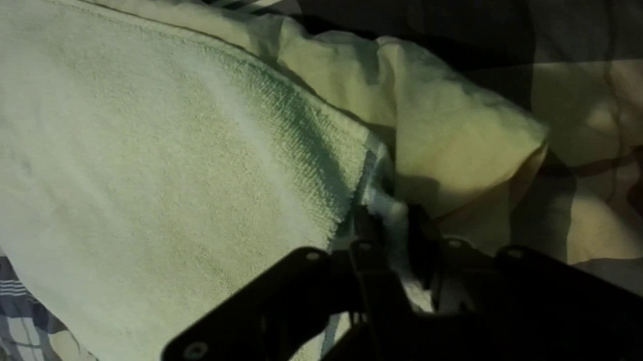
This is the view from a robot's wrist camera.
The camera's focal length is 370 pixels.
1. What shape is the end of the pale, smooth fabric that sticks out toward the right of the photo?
A blunt, pointed corner
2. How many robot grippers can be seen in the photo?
One gripper
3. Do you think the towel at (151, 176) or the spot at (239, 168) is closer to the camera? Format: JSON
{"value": "spot at (239, 168)"}
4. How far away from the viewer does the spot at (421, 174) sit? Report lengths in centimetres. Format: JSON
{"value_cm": 16.1}
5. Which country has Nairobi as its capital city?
Nairobi is the capital of Kenya.
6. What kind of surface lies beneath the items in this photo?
They lie on patterned fabric with dark and light areas, which looks like bedding.
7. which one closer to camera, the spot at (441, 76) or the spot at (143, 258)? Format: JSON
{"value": "spot at (441, 76)"}
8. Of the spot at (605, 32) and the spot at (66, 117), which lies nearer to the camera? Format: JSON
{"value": "spot at (605, 32)"}
